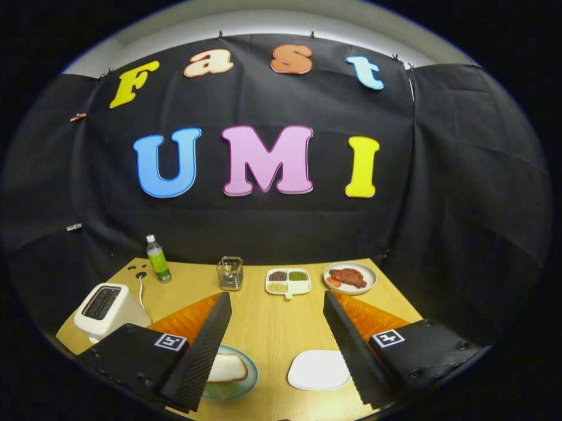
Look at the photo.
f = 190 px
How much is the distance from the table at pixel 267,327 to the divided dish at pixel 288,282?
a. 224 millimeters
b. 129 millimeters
a. 224 millimeters

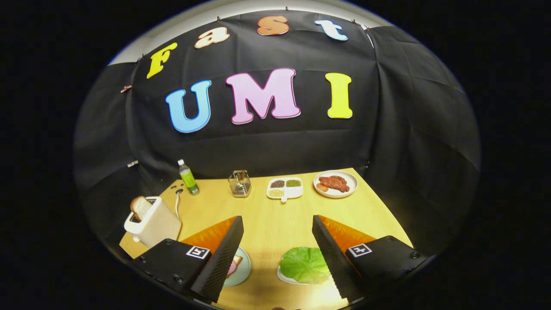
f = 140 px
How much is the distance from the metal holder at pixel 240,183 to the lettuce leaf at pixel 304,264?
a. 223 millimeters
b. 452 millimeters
b. 452 millimeters

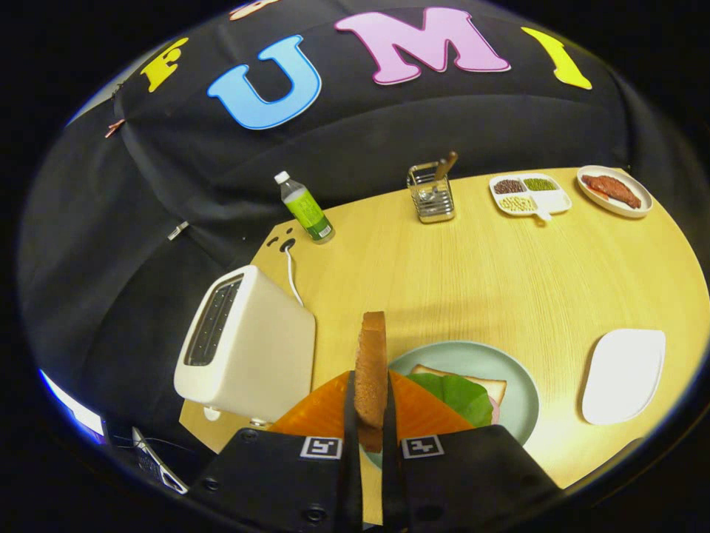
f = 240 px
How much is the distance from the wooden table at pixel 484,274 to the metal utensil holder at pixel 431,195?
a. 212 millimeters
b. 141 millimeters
a. 212 millimeters

